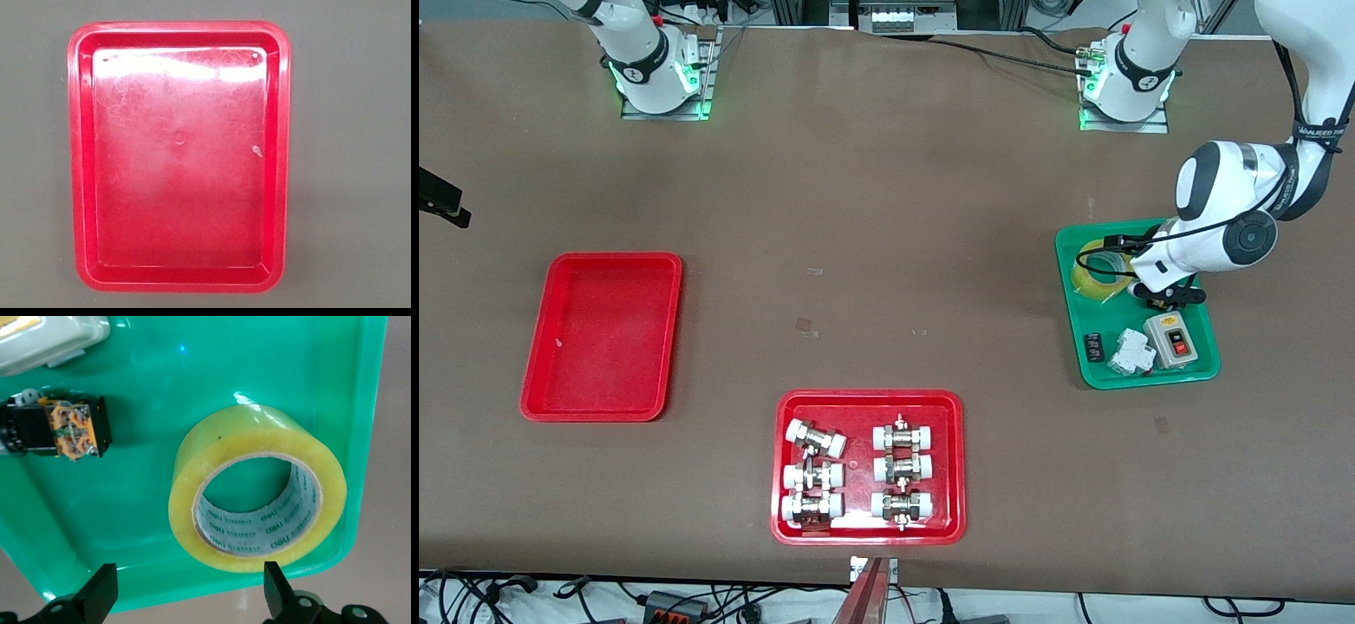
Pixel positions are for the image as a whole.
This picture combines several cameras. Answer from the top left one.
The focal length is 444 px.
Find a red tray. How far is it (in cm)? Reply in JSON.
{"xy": [181, 157], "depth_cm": 56.4}
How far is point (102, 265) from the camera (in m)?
0.586
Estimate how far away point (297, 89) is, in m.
0.548
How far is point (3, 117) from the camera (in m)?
0.566
